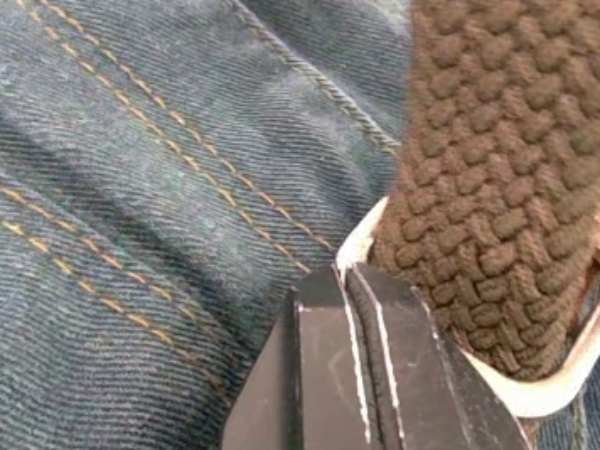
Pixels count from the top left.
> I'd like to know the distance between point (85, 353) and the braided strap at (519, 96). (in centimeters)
6.3 centimeters
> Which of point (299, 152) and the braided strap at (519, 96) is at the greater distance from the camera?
point (299, 152)
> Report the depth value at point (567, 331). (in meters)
0.082 meters
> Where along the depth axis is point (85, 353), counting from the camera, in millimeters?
86 millimeters
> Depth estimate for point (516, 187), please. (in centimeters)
8.0 centimeters
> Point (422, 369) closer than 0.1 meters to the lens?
yes
